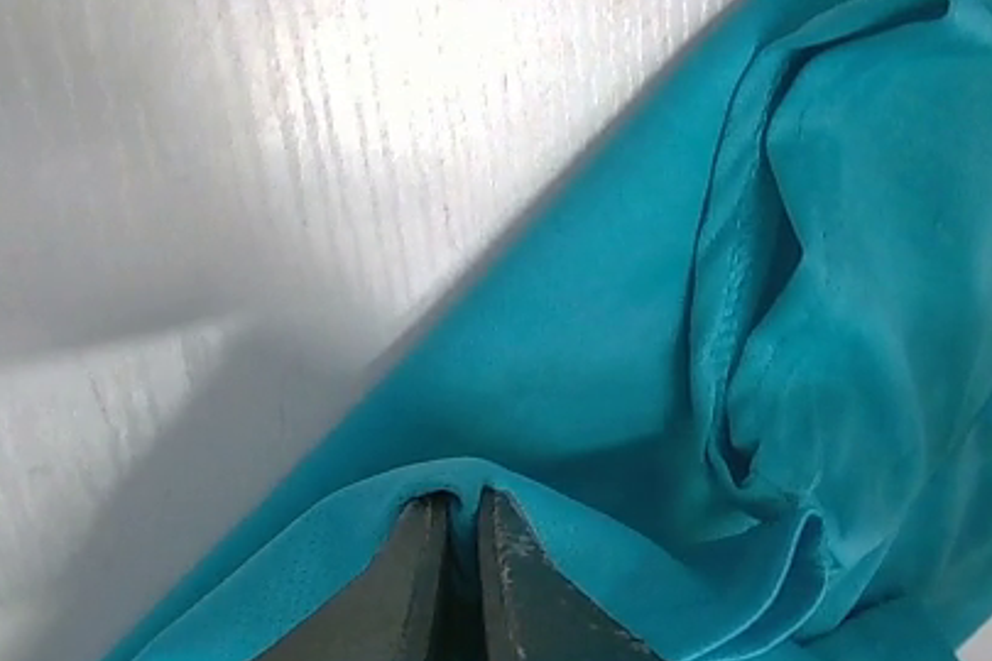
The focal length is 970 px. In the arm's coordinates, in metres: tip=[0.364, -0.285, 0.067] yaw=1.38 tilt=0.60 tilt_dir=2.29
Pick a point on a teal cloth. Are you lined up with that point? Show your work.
Teal cloth: pixel (895, 285)
Going straight down, the gripper lands at: (347, 376)
Gap right in the image ≈ 0.124 m
Gap up in the image ≈ 0.011 m
Image right, in the arm's axes = (cos(yaw), sin(yaw)) = (cos(1.38), sin(1.38)) = (0.190, 0.982)
Image up, in the arm's axes = (-sin(yaw), cos(yaw)) = (-0.982, 0.190)
Move = gap right × image right + gap up × image up = 0.124 × (0.190, 0.982) + 0.011 × (-0.982, 0.190) = (0.013, 0.124) m
Goal = tip + move = (0.364, -0.285) + (0.013, 0.124) = (0.377, -0.161) m
Distance to move = √(0.013² + 0.124²) = 0.125 m
Lined up (within 0.02 m)? 0.125 ≥ 0.02, so no
